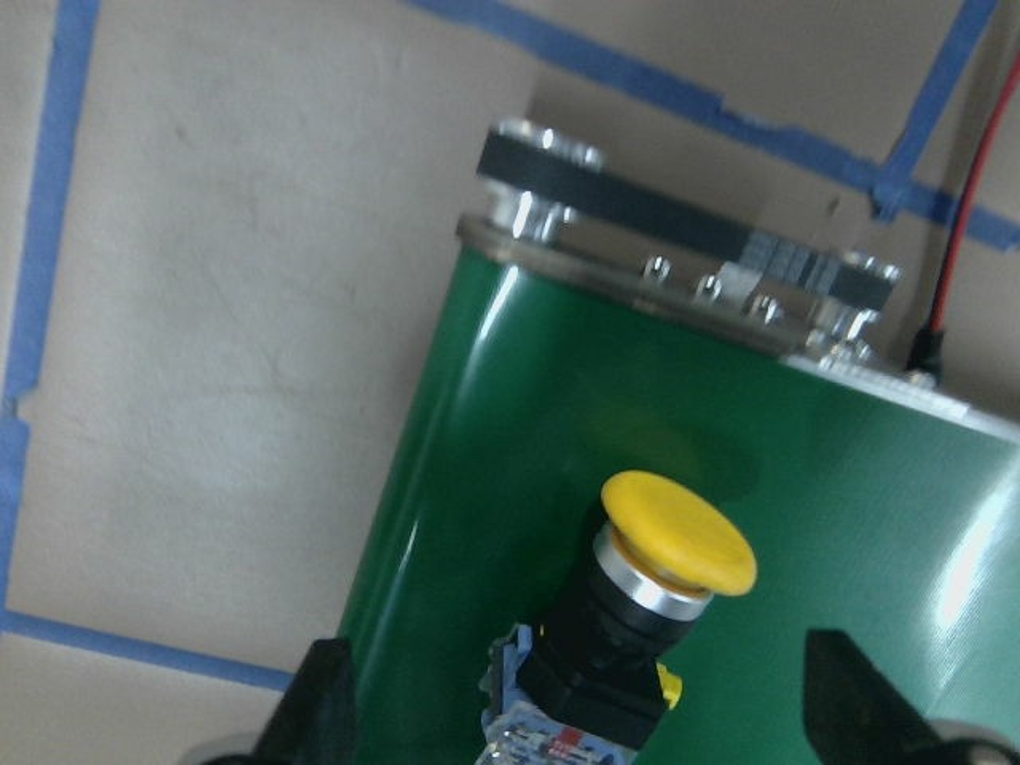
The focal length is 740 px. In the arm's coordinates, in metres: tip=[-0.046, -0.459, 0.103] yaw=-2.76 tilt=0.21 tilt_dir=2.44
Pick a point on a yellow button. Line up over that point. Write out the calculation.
Yellow button: at (674, 533)
Going straight down, the gripper lands at: (552, 577)
Error right in the picture ≈ 0.026 m
Error up in the picture ≈ 0.020 m
Picture right, in the arm's axes = (cos(yaw), sin(yaw)) = (cos(-2.76), sin(-2.76)) = (-0.928, -0.372)
Picture up, in the arm's axes = (-sin(yaw), cos(yaw)) = (0.372, -0.928)
Move = error right · picture right + error up · picture up = 0.026 · (-0.928, -0.372) + 0.020 · (0.372, -0.928) = (-0.017, -0.028) m
Goal = tip + move = (-0.046, -0.459) + (-0.017, -0.028) = (-0.063, -0.487) m
Distance to move = √((-0.017)² + (-0.028)²) = 0.033 m
Lined up to begin with (within 0.02 m)? 0.033 ≥ 0.02, so no
